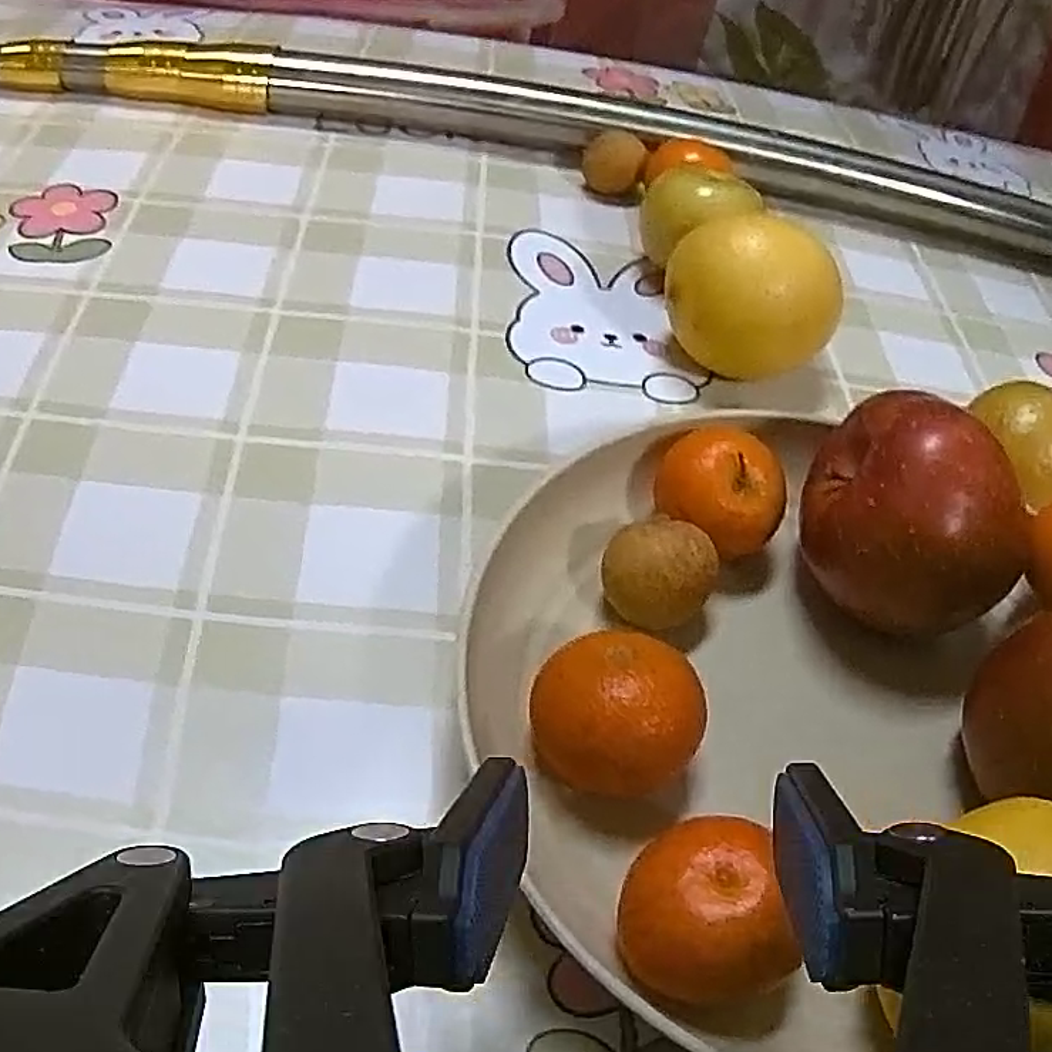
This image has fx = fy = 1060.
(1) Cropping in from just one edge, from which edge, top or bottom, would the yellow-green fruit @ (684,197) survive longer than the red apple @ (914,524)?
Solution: Bottom.
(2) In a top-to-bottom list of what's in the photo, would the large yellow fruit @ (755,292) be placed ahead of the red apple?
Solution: Yes.
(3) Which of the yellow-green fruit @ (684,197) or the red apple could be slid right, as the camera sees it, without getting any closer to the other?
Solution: The red apple.
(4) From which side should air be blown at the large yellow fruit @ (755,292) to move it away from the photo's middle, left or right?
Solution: Left.
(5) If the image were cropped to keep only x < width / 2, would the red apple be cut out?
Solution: Yes.
